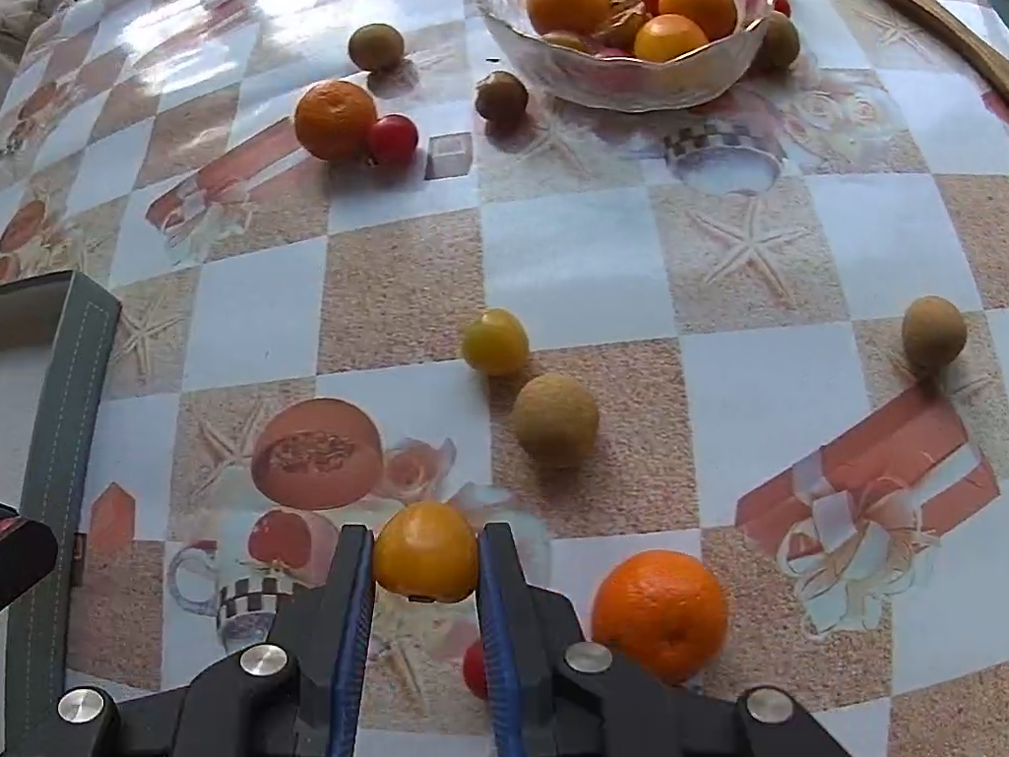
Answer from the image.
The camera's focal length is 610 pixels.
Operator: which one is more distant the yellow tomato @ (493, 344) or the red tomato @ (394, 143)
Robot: The red tomato
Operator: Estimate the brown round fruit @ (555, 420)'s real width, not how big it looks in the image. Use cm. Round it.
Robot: 3 cm
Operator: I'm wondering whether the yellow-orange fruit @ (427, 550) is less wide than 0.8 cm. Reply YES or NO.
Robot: NO
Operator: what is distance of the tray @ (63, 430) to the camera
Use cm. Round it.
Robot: 24 cm
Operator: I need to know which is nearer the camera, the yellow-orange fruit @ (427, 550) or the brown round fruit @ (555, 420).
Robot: The yellow-orange fruit
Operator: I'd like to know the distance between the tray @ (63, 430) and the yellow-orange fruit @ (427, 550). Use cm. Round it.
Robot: 21 cm
